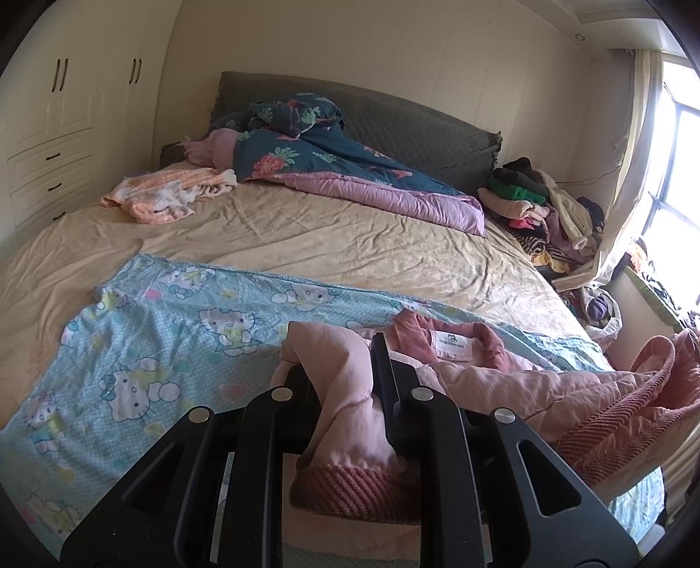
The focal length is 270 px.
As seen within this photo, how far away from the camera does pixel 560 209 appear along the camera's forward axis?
138.2 centimetres

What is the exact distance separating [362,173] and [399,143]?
0.822 m

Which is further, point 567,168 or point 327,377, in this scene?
point 567,168

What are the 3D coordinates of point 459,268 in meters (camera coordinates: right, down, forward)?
(0.359, -0.031, 0.830)

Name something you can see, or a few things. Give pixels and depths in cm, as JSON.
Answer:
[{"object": "blue cartoon sheet", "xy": [166, 332], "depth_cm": 34.5}, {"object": "bed", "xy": [306, 236], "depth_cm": 75.1}, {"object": "crumpled quilt", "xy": [333, 157], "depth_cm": 116.1}]

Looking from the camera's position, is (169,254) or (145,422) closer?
(145,422)

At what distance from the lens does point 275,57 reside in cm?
150.3

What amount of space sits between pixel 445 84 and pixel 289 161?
5.117 ft

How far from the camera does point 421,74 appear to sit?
5.245ft

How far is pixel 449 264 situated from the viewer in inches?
33.03

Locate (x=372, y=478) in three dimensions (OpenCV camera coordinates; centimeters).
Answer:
(0.6, 5.0, 5.4)

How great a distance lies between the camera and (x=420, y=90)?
167.8cm

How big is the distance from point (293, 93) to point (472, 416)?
2014 mm

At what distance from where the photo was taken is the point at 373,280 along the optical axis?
638 mm

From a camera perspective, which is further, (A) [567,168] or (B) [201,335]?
(A) [567,168]

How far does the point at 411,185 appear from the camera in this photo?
3.929 ft

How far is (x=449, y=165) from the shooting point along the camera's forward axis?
69.43 inches

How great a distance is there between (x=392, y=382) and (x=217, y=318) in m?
0.395
